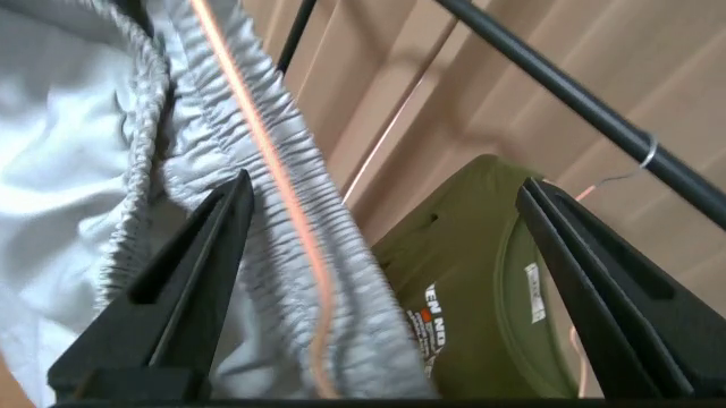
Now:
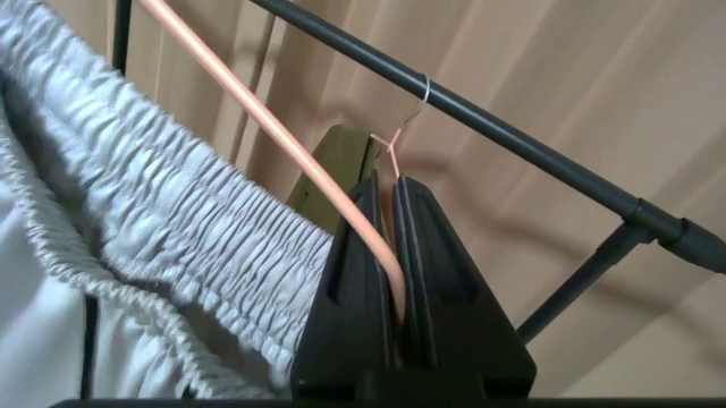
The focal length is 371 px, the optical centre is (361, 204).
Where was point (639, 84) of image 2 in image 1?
out of view
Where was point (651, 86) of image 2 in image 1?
out of view
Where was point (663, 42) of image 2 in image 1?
out of view
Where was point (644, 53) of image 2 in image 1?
out of view
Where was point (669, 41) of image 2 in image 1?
out of view
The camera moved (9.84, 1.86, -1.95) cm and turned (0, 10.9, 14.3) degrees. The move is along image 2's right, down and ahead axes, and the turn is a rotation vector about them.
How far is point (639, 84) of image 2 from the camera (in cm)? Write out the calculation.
Same point in image 1: out of view, so can't triangulate
Estimated depth ≈ 43.5 cm
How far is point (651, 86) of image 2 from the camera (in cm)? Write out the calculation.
Same point in image 1: out of view, so can't triangulate
Estimated depth ≈ 43.4 cm
